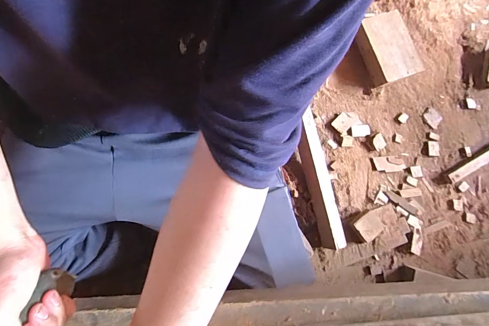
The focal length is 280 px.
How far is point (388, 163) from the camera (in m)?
0.709
